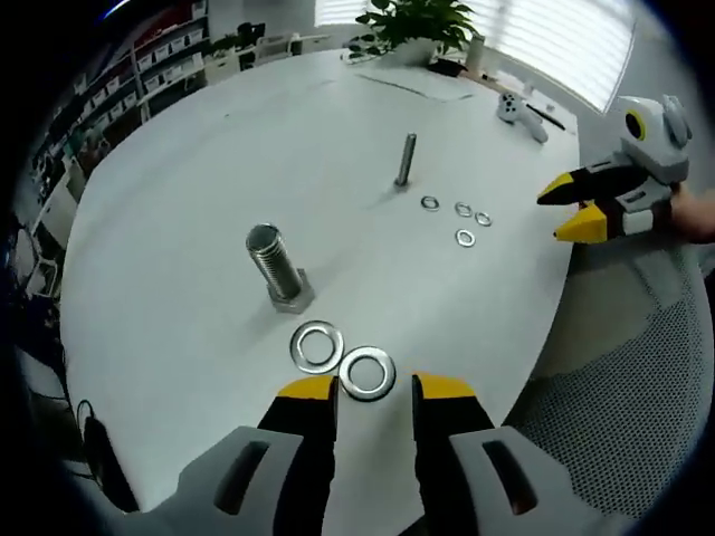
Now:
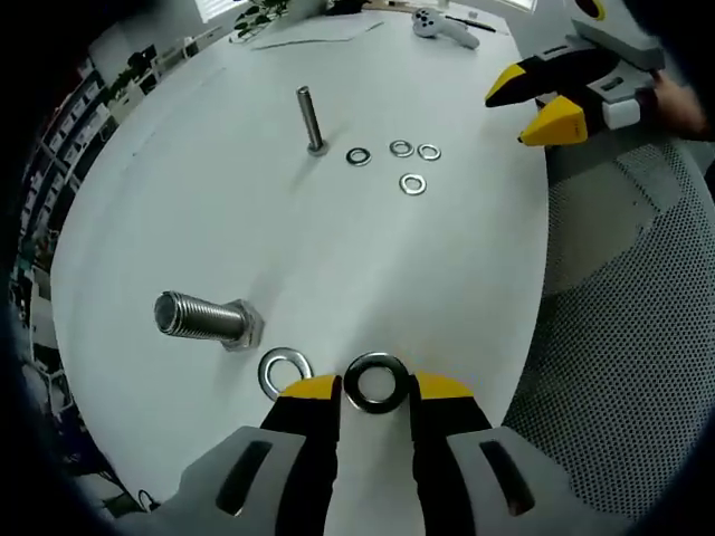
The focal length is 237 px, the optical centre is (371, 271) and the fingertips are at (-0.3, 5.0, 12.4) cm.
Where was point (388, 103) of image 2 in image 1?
[462, 169]
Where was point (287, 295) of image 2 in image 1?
[339, 285]
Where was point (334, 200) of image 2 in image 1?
[403, 229]
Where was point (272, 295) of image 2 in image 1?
[330, 279]
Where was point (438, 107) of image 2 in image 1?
[499, 186]
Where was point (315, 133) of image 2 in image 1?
[405, 172]
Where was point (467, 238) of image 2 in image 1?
[494, 292]
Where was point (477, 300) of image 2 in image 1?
[489, 342]
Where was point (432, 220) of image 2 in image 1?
[472, 270]
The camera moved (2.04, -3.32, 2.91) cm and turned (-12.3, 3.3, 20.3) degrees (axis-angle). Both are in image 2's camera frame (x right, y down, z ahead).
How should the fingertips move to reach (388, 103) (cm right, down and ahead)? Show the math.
Same point in image 1: (462, 169)
Lens distortion: too large to triangulate
Depth ≈ 19.2 cm
Right of the camera ≈ 1.6 cm
Down from the camera ≈ -16.8 cm
From the fingertips = (right, down, depth) − fingertips = (1.6, -16.8, 19.2) − (-0.3, 5.0, 12.4) = (1.9, -21.8, 6.8) cm
Between the fingers? no
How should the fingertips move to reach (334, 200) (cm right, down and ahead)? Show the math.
Same point in image 1: (403, 229)
Lens distortion: small
With the camera's turn undone = (403, 229) rotated by (12.3, -3.3, -20.3) degrees = (364, 168)
Shift in y = 168 − 200 = -32 px
Pixels from centre = 168 − 271 = -103 px
Depth = (focal length × move down − pixels from centre × move ahead) / shift = (237 × (-3.32) − (-103) × 2.91) / (-32) = (-786.84 − (-299.73)) / (-32) = -487.11 / (-32) = 15.2 cm
Right of the camera ≈ -2.5 cm
Down from the camera ≈ -4.8 cm
From the fingertips = (right, down, depth) − fingertips = (-2.5, -4.8, 15.2) − (-0.3, 5.0, 12.4) = (-2.2, -9.8, 2.8) cm
Between the fingers? no
